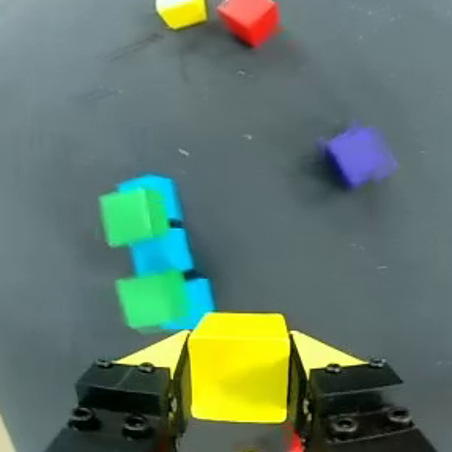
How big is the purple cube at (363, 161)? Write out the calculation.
Actual size ≈ 3.3 cm
Opposite edges: (346, 131), (374, 179)
Size in pixels = √((374 - 346)² + (179 - 131)²) = 56 px
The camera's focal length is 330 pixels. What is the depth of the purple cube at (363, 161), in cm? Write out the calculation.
Distance = focal length · actual size / size in pixels = 330 · 3.3 / 56 = 19.4 cm
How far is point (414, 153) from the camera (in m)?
0.206
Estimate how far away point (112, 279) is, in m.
0.252
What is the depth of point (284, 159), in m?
0.226
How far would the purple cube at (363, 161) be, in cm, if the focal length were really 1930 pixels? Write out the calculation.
Distance = focal length · actual size / size in pixels = 1930 · 3.3 / 56 = 113.7 cm
